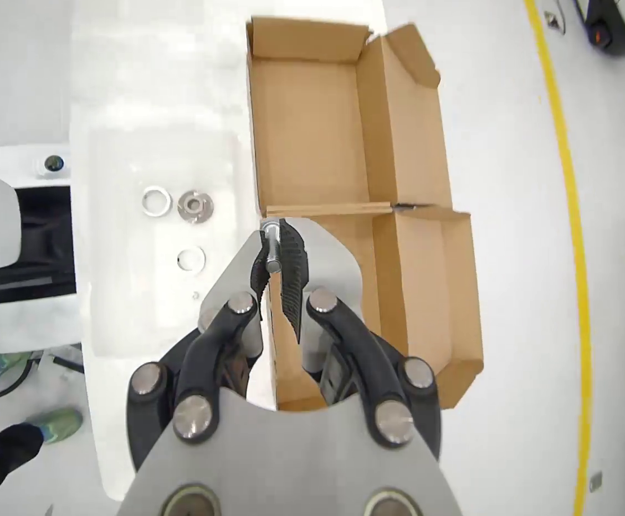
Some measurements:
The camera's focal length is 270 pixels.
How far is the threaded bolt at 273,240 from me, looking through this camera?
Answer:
Somewhere near 12.6 cm.
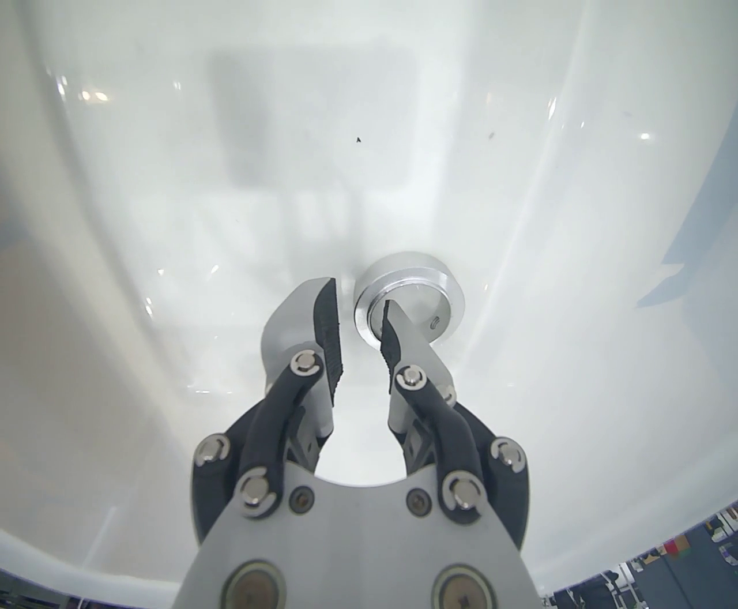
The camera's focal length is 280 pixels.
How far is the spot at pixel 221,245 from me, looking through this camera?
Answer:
Somewhere near 11.3 cm.
